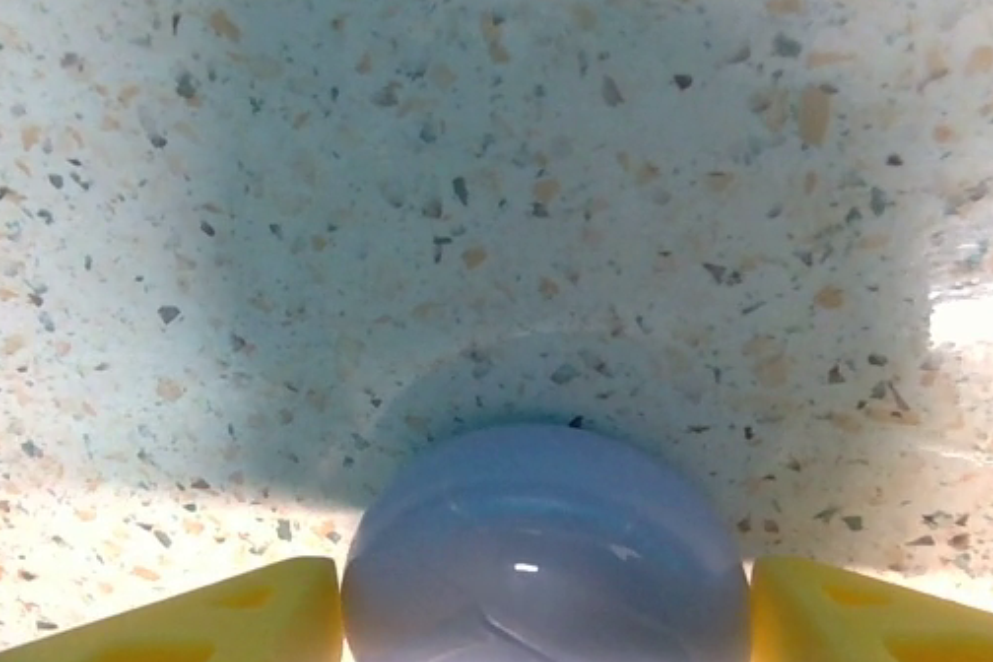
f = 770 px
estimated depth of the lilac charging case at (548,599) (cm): 8.4
